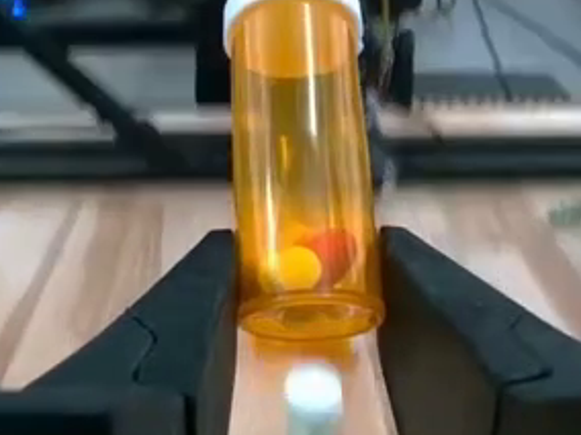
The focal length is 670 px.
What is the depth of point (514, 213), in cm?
56.4
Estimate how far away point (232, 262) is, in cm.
9.3
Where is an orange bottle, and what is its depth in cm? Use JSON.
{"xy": [293, 154], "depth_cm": 10.7}
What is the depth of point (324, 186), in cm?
10.3
